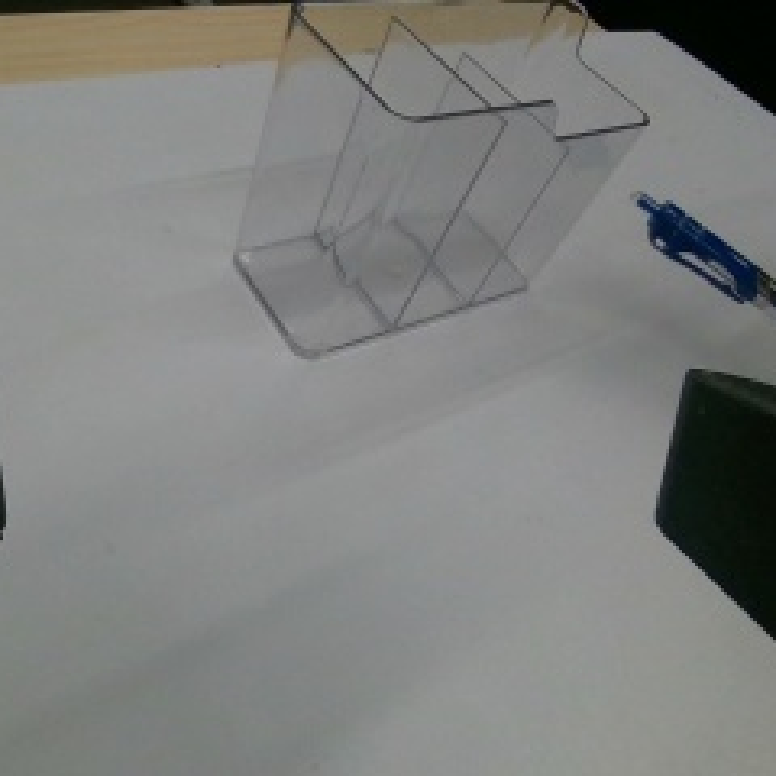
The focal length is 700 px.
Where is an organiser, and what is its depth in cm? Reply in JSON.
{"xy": [447, 137], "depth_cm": 19.4}
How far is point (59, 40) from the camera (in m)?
0.390
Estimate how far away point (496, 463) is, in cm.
25.3
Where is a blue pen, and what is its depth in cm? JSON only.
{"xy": [690, 247], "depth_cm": 27.2}
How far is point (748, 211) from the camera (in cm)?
41.0
